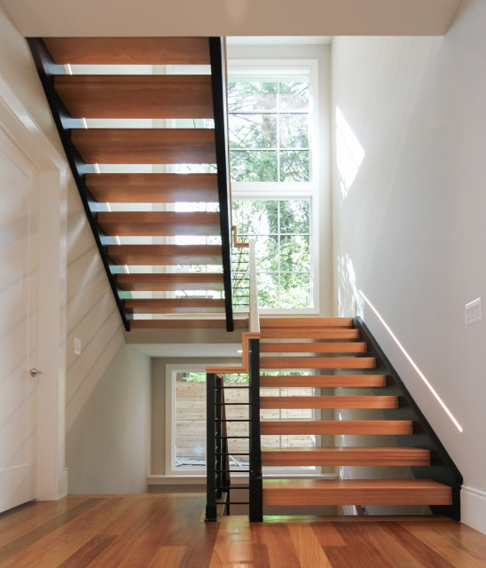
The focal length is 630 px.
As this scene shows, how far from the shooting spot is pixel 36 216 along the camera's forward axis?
4160 mm

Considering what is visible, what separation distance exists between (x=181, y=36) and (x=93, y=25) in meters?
0.53

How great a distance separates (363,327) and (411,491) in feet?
7.89

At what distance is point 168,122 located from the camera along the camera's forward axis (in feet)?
26.0

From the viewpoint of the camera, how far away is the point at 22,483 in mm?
3812

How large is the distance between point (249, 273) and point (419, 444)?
2.13m

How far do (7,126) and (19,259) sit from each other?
0.81m

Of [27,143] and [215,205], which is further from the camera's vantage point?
[215,205]

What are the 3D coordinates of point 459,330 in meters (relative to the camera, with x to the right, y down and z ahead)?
(1.18, 0.25, 3.39)

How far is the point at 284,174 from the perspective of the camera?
8.14 meters

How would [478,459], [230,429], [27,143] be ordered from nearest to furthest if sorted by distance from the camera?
[478,459], [27,143], [230,429]

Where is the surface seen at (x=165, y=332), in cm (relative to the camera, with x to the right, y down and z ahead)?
(-80, 50, 647)

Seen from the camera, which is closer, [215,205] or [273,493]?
[273,493]

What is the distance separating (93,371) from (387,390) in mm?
2361

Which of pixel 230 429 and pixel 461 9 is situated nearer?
pixel 461 9

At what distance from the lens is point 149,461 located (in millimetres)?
8016

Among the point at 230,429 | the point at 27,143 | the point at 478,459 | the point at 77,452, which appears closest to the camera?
the point at 478,459

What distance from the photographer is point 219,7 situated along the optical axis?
336 centimetres

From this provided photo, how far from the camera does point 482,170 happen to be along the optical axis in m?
3.07

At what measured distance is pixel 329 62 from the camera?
8.04 meters

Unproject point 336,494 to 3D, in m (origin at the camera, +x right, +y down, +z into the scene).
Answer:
(0.51, 1.14, 3.39)

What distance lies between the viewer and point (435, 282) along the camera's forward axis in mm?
3793

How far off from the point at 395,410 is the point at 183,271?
414 centimetres
